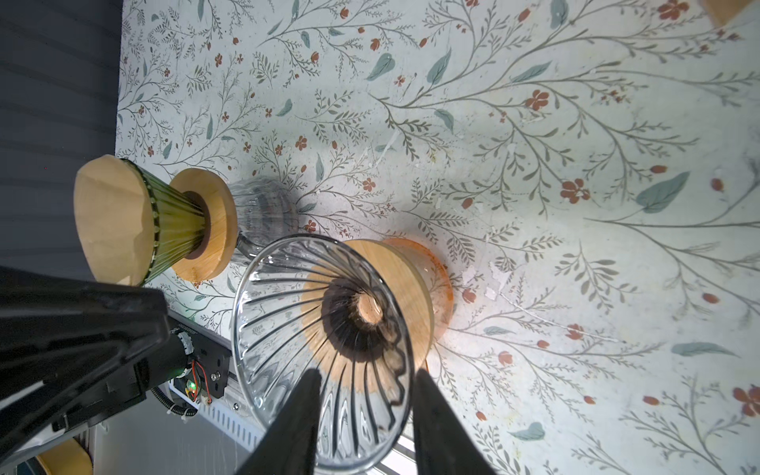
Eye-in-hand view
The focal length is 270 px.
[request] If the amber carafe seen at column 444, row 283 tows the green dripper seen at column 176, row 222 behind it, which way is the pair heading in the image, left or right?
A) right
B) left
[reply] A
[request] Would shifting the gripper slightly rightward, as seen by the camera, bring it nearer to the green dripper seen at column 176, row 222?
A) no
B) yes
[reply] A
